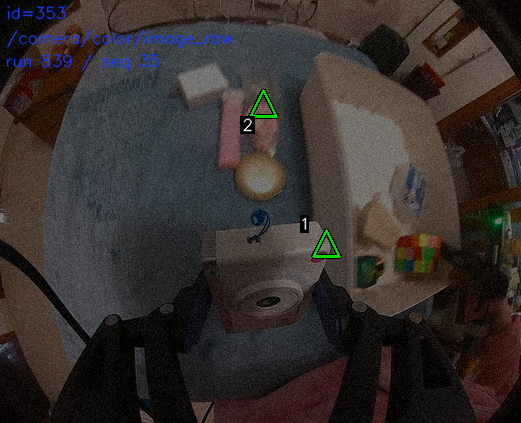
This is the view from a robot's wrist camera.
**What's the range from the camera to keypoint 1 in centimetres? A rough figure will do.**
9 cm

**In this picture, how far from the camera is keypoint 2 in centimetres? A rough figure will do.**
23 cm

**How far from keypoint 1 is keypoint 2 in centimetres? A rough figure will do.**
22 cm

